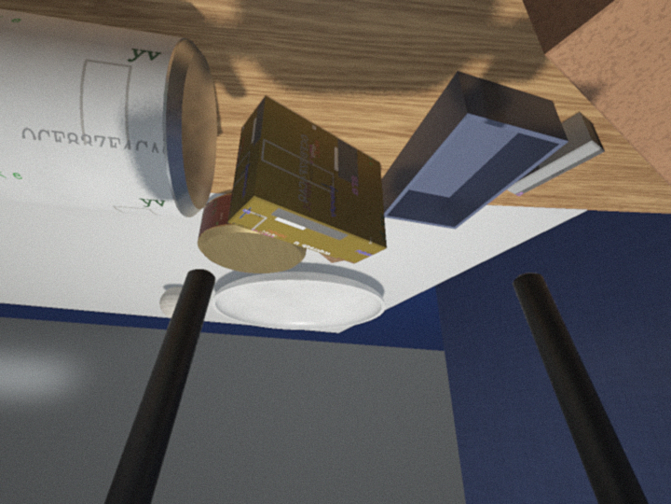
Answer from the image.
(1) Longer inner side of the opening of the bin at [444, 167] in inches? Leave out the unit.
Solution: 3.5
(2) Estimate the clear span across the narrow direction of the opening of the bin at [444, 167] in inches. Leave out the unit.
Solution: 2.1
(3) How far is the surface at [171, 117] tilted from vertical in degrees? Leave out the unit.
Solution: 24
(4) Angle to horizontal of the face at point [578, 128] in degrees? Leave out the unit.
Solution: 90
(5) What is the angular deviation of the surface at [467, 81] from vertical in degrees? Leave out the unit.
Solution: 0
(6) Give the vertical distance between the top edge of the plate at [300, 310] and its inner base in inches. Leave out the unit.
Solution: 0.8
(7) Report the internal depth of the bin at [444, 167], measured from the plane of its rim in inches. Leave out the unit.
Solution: 1.0
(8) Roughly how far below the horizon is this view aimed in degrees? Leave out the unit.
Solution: 25
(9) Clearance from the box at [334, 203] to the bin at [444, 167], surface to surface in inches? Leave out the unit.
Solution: 0.3
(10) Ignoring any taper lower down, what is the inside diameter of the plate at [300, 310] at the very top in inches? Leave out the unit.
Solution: 8.6
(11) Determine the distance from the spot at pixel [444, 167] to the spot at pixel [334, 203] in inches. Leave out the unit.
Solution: 3.6
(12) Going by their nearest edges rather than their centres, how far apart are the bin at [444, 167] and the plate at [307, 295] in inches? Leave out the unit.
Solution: 5.8
